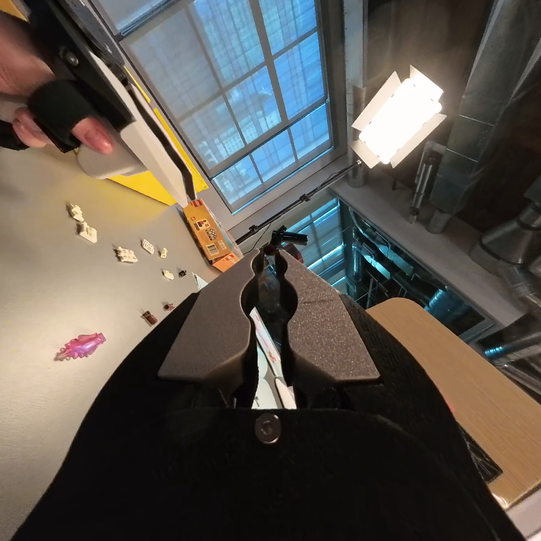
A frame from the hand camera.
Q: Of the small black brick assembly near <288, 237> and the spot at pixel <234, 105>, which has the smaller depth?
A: small black brick assembly near <288, 237>
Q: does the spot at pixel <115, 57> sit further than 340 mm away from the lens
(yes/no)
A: No.
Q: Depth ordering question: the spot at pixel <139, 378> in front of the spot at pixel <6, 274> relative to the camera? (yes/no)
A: Yes.
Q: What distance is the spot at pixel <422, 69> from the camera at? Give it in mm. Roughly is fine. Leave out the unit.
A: 2206
